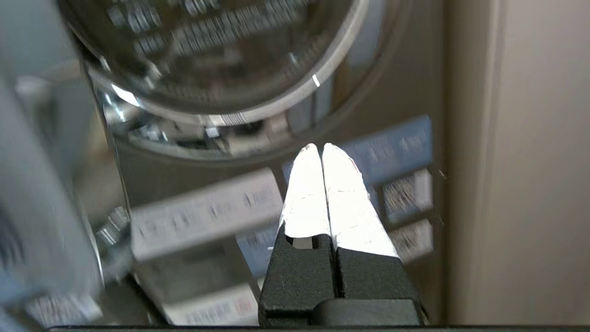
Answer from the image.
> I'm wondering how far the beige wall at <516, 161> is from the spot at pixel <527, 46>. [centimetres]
Estimated: 23.3 cm.
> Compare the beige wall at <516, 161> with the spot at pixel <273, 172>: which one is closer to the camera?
The spot at pixel <273, 172> is the nearer one.
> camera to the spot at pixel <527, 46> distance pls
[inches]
I'd say 19.4 in.
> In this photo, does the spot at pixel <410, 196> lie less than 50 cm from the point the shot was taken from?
no
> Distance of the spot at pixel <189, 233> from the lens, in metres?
It's about 0.523 m away.
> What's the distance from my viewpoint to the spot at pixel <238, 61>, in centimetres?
41.1 cm.
